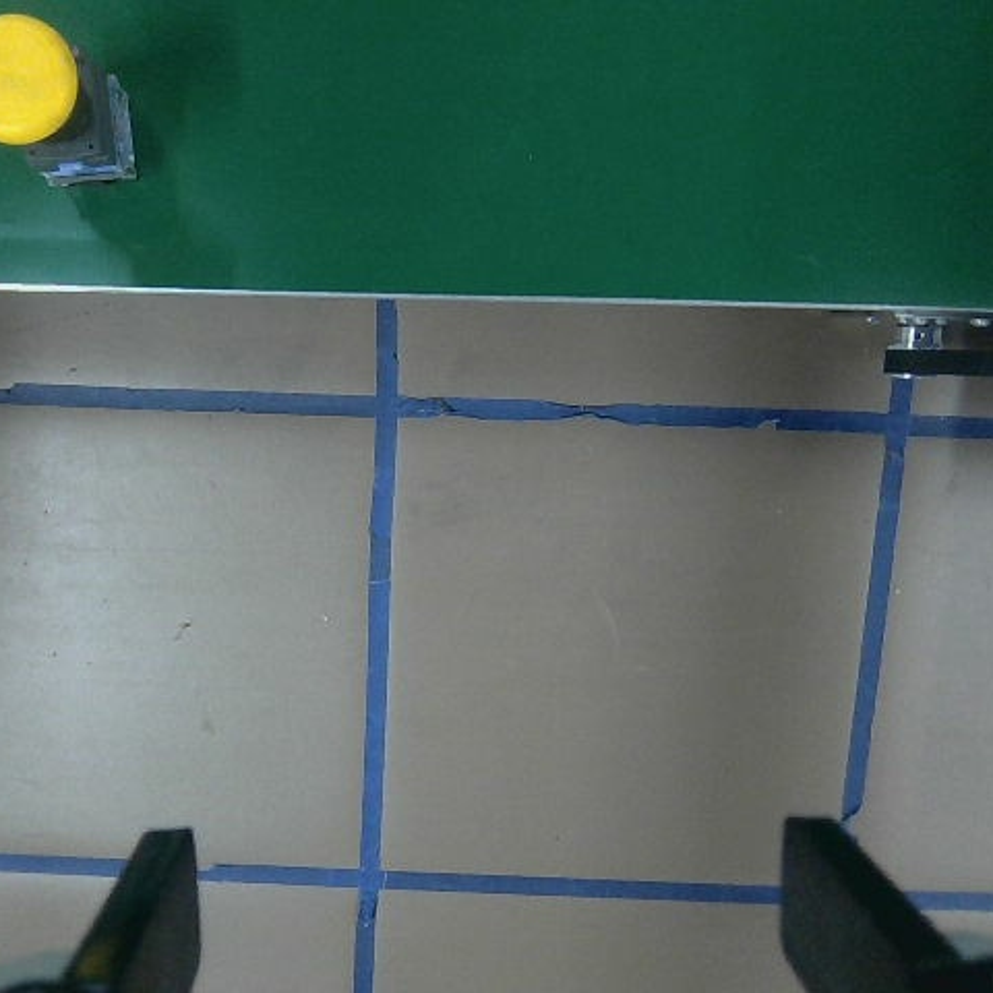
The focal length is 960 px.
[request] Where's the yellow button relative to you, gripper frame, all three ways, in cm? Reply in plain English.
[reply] Travel 13.7 cm left, 17.6 cm up and 16.1 cm forward.
